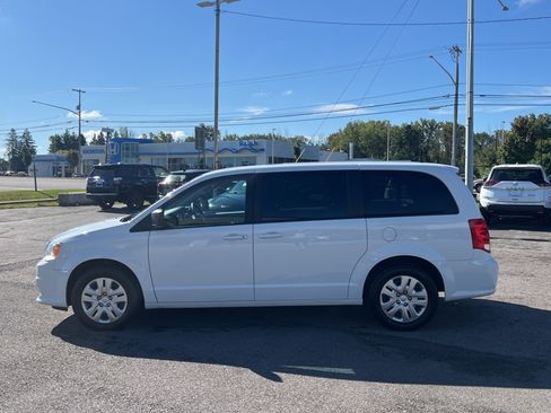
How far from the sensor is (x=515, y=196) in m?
14.4

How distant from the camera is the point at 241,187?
578 centimetres

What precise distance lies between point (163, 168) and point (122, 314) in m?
21.2

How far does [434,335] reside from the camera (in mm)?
5560

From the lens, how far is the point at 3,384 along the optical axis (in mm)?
4432

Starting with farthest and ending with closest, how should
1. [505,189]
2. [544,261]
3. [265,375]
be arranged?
[505,189], [544,261], [265,375]

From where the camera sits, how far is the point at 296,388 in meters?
4.31

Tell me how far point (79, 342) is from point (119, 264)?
0.84 meters

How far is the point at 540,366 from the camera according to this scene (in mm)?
4722

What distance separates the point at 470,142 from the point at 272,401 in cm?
1627

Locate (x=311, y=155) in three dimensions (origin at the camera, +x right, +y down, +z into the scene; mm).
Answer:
(5029, -7258, 77330)

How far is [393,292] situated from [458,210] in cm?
109

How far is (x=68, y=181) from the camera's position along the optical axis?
61607 mm

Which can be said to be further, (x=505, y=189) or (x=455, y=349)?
(x=505, y=189)

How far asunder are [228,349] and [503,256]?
7.12 m

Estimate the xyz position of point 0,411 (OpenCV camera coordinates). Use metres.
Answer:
(-1.96, 1.46, 3.97)

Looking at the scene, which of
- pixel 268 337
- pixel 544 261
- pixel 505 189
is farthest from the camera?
pixel 505 189

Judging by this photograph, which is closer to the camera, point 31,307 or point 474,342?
point 474,342

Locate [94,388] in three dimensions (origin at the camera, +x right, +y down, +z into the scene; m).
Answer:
(-1.42, 1.43, 4.35)

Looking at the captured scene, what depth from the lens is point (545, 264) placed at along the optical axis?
31.4ft

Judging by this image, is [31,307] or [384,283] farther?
[31,307]

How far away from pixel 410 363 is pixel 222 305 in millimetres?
1969

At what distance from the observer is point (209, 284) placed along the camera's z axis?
5.63 metres
